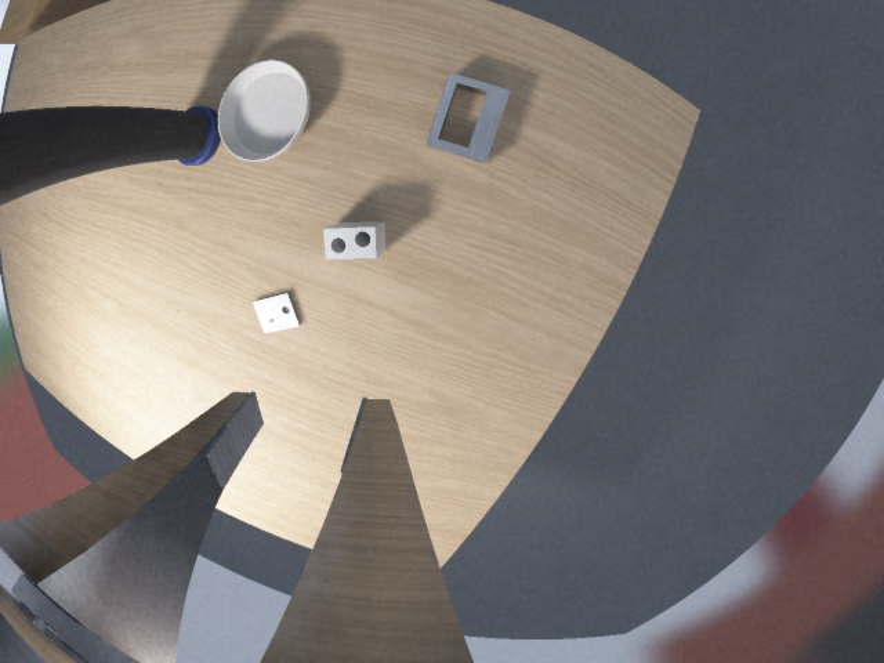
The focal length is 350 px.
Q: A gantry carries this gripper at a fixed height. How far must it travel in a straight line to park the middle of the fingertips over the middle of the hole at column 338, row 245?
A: About 9.7 cm
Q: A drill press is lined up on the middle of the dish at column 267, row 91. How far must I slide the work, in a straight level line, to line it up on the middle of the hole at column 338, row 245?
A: About 21.0 cm
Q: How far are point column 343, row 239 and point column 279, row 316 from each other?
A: About 17.5 cm
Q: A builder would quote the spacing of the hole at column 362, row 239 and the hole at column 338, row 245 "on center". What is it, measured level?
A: About 3.1 cm
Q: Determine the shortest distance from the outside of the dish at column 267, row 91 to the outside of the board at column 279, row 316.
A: About 18.5 cm
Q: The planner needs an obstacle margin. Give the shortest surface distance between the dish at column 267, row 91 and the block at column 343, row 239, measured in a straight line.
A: About 11.5 cm
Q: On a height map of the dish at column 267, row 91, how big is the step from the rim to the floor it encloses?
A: About 2.5 cm
